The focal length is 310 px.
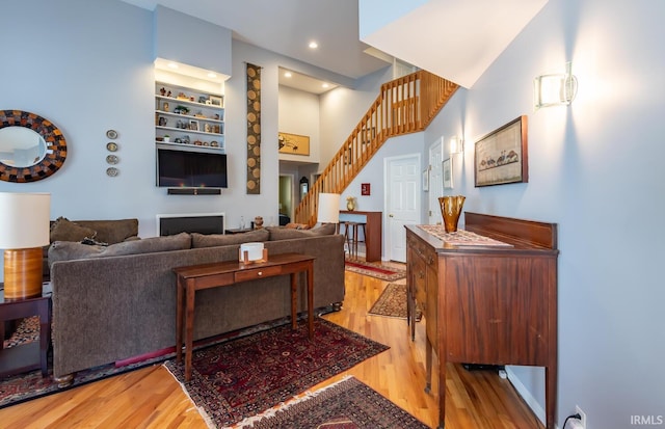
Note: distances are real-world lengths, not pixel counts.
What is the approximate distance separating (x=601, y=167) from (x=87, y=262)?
9.70ft

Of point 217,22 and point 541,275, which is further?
point 217,22

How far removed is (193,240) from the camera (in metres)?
2.62

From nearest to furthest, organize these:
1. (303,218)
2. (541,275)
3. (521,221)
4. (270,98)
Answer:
(541,275)
(521,221)
(270,98)
(303,218)

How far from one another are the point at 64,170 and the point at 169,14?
2890 millimetres

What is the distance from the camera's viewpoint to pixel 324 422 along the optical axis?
1770mm

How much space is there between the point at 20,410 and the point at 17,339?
4.42 feet

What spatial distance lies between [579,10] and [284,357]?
2803mm

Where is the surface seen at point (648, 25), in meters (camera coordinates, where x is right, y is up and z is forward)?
(1.10, 0.66, 1.09)

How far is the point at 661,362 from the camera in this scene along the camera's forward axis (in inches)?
40.8

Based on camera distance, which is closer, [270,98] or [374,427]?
[374,427]

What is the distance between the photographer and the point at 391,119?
6.44 meters

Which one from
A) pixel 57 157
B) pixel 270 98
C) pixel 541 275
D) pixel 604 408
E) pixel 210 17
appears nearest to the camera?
pixel 604 408

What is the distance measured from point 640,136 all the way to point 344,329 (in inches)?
101

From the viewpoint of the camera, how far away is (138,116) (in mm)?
4996

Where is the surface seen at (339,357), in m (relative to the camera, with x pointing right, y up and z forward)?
(0.05, -1.14, 2.50)

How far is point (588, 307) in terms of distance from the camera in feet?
4.60

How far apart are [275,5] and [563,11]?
459 cm

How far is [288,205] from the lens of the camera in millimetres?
9945

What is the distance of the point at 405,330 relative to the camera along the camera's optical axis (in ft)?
10.0

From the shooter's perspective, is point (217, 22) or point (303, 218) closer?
point (217, 22)

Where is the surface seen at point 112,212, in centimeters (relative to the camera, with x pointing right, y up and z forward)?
(-337, 3, 483)

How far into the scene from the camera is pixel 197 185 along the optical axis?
5.50 meters
